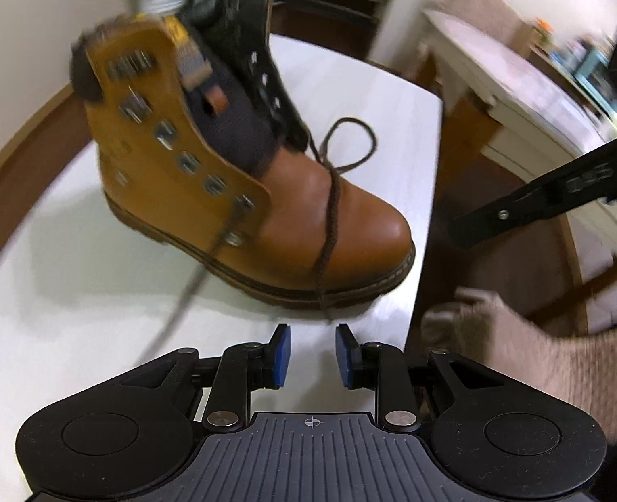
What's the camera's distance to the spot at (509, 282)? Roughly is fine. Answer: 124 centimetres
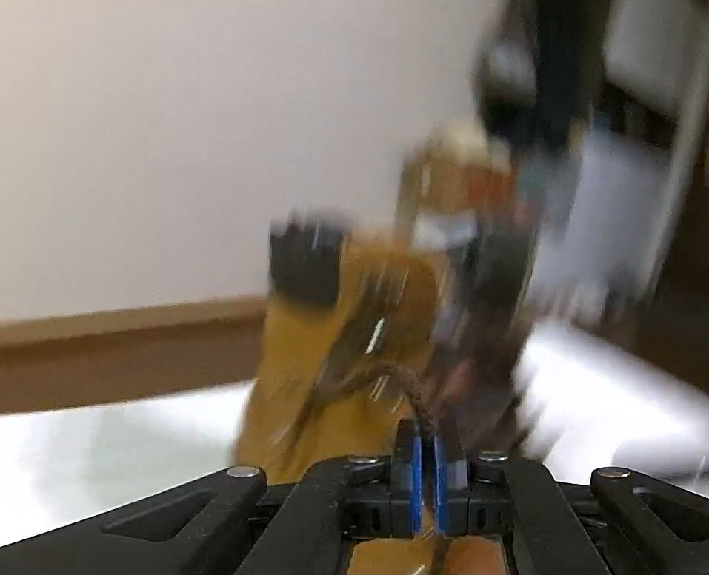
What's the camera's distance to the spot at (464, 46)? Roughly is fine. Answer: 231 centimetres
